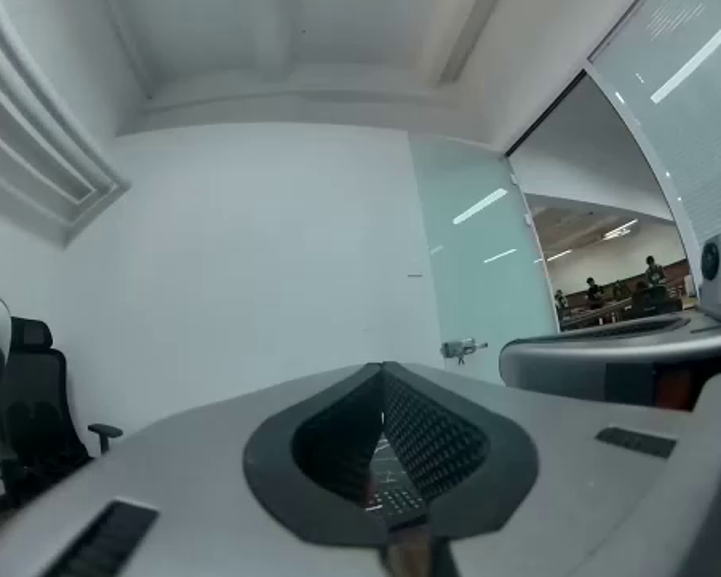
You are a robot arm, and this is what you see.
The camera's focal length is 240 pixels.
Please report the distance between the lens and pixel (162,352).
Answer: 1.05 m
closer to camera: pixel (344,222) or pixel (334,397)?
Answer: pixel (334,397)
I need to know if pixel (510,275) is closer than 0.7 m to the camera. (yes/no)
Answer: no
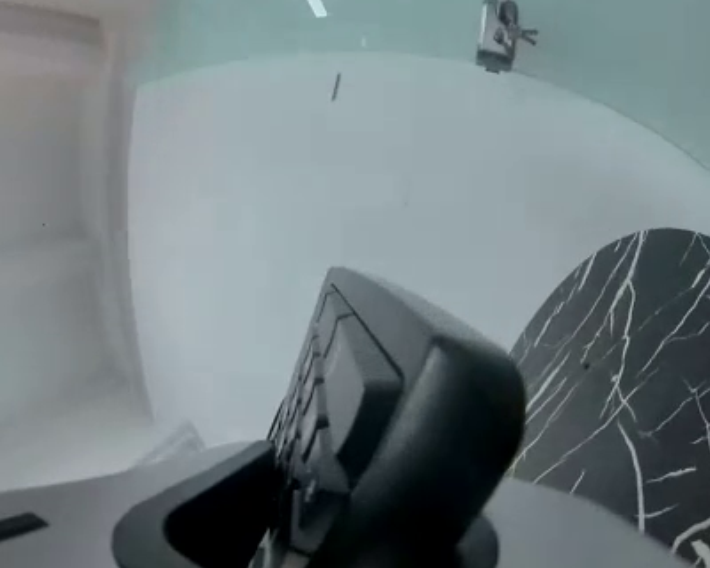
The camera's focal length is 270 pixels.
Please report the distance between the lens and pixel (135,157).
Answer: 0.97 m
closer to camera: pixel (244,412) or pixel (187,419)?
Answer: pixel (244,412)
I need to know if pixel (157,448) is closer than 2 m to the camera. (yes/no)
Answer: yes
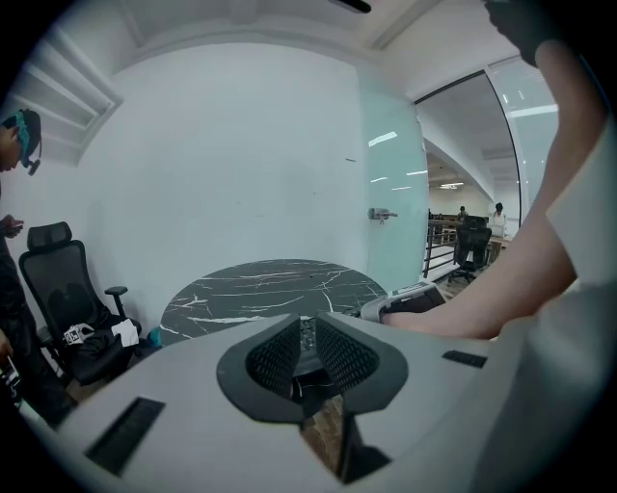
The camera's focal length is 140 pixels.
Please report the distance between the lens and pixel (270,311).
Answer: 0.40 m
closer to camera: pixel (322,207) or pixel (343,275)?
Answer: pixel (343,275)
I need to know if pixel (415,219) is closer than 3 m to the camera. (yes/no)
Answer: yes
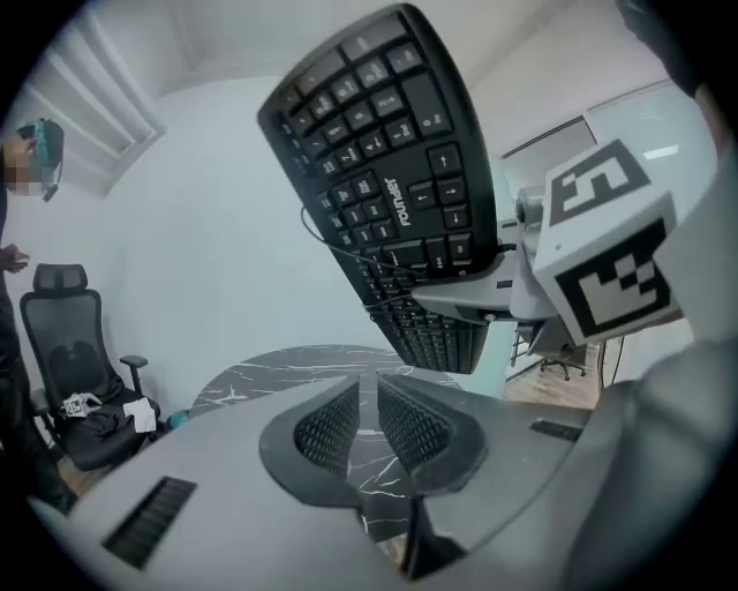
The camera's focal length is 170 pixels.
Please report the distance between the lens and pixel (414,436).
Answer: 0.06 m
closer to camera: pixel (388,301) or pixel (341,357)?
Answer: pixel (388,301)
I need to know if pixel (421,189) is closer than 0.21 m to the camera. (yes/no)
Answer: yes
